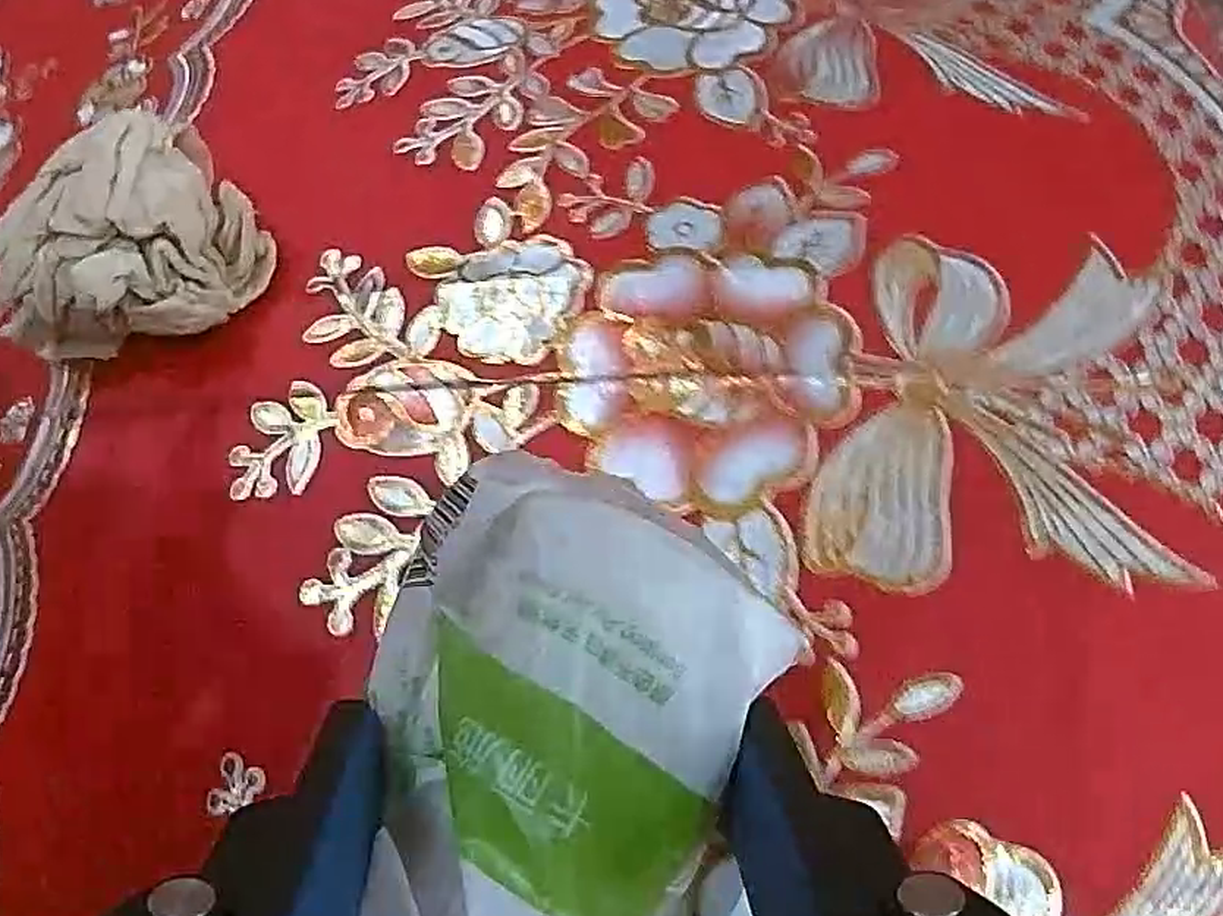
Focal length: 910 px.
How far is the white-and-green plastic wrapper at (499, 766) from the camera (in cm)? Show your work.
Actual size ≈ 4.5 cm
Endpoints: (375, 708), (696, 860)
Size in the image = sqrt((696 - 375)^2 + (860 - 708)^2) = 355 px
Distance from the camera = focal length * actual size / size in the image = 910 * 4.5 / 355 = 11.5 cm
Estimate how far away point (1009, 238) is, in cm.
14.6
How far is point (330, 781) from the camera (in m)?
0.095
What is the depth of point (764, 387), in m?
0.145
